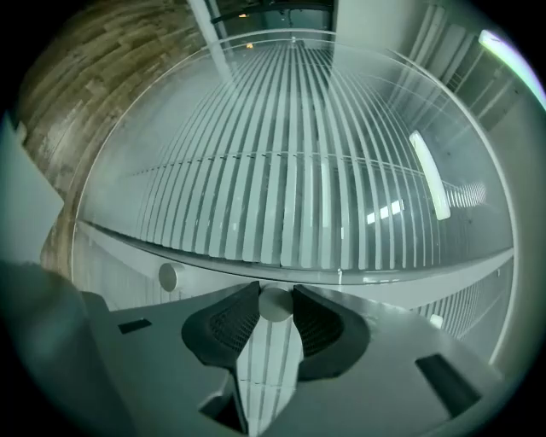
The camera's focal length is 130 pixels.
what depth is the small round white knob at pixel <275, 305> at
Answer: roughly 7.5 cm
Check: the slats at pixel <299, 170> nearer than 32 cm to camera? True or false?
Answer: true
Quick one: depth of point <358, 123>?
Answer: roughly 16.9 cm
